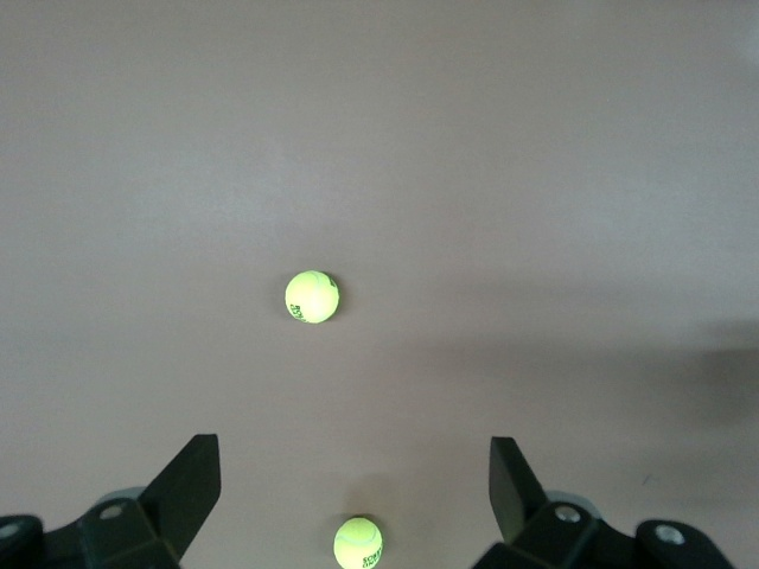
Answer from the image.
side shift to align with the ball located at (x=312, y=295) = Left: 7.9 cm.
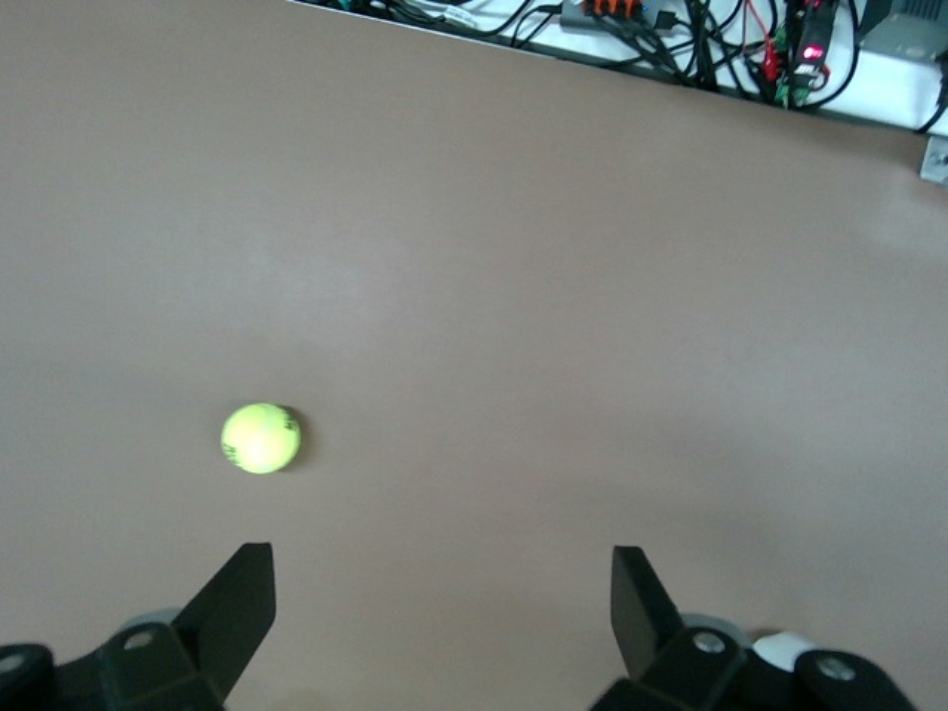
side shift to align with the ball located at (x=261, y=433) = Left: 19.7 cm.
